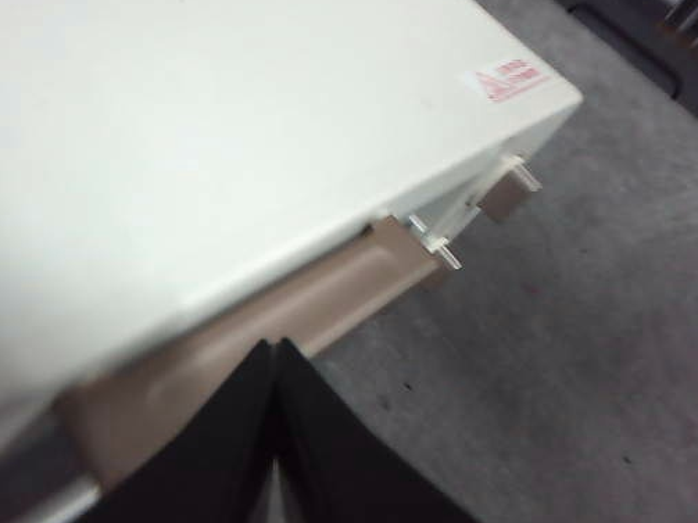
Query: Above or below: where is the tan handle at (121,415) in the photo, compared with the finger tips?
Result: The tan handle at (121,415) appears below the finger tips in the photo.
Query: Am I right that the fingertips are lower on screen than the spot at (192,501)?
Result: No.
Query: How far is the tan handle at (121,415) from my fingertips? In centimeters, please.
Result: My estimate: 6 cm.
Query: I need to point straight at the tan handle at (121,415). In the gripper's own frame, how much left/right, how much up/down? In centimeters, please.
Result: Shift 4 cm left and 4 cm down.
